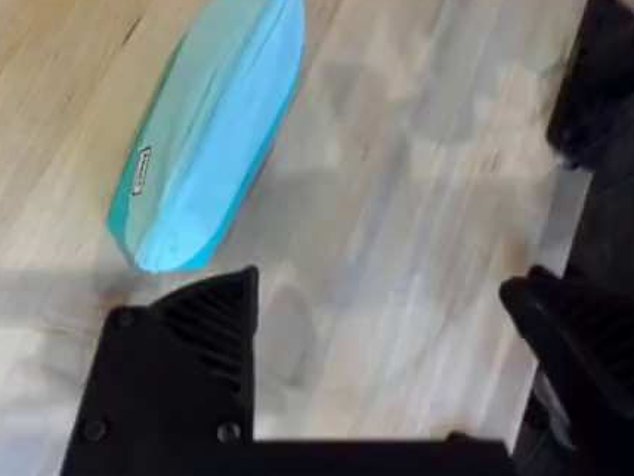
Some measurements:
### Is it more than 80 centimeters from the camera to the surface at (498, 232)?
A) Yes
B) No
B)

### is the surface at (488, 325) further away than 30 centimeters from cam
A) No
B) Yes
B)

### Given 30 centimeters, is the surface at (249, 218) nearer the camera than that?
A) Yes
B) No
B)

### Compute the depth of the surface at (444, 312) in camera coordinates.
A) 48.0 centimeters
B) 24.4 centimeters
A)

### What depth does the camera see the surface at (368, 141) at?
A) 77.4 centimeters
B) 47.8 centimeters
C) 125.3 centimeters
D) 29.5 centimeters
B)

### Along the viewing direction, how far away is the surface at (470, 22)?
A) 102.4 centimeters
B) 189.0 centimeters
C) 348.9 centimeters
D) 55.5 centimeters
D)

